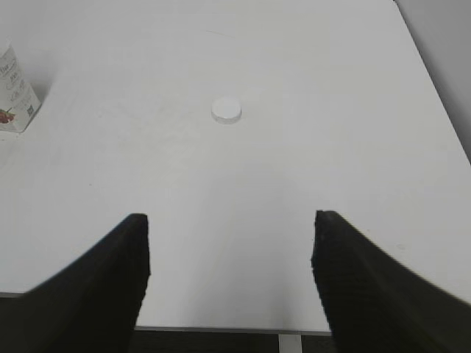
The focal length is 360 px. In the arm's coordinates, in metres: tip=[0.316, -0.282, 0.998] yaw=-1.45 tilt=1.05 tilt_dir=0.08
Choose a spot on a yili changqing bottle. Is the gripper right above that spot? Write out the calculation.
Yili changqing bottle: pixel (16, 91)
Where the gripper would land: (213, 352)
Gap right in the image ≈ -0.225 m
Gap up in the image ≈ 0.259 m
Image right, in the arm's axes = (cos(yaw), sin(yaw)) = (cos(-1.45), sin(-1.45)) = (0.121, -0.993)
Image up, in the arm's axes = (-sin(yaw), cos(yaw)) = (0.993, 0.121)
Move = gap right × image right + gap up × image up = -0.225 × (0.121, -0.993) + 0.259 × (0.993, 0.121) = (0.230, 0.255) m
Target = tip + move = (0.316, -0.282) + (0.230, 0.255) = (0.546, -0.027) m
Length of the move = √(0.230² + 0.255²) = 0.343 m
Lined up (within 0.02 m)? 0.343 ≥ 0.02, so no
